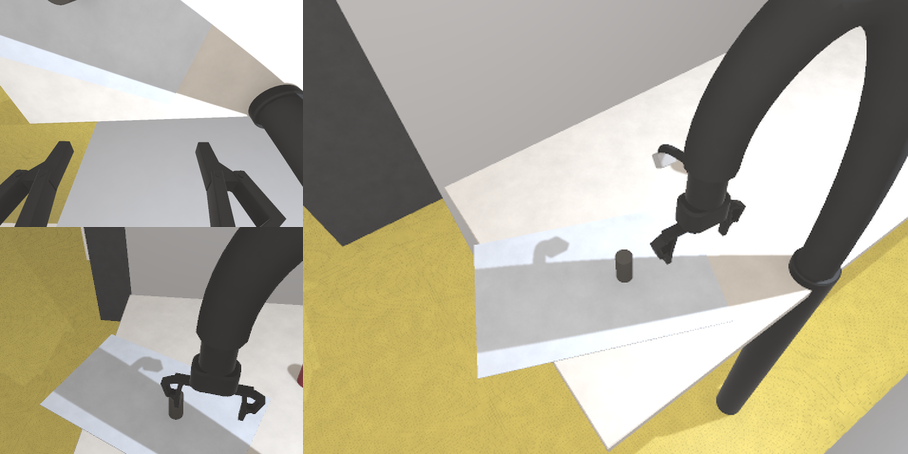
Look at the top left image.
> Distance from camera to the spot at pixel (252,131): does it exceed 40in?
No.
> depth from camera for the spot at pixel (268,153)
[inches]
Its depth is about 22.8in.
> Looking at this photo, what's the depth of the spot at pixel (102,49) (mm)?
Approximately 243mm.
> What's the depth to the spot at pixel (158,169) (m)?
I'd say 0.558m.
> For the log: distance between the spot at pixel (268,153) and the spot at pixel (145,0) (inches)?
Around 24.8in, point to point.
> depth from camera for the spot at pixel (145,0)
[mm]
Roughly 202mm.
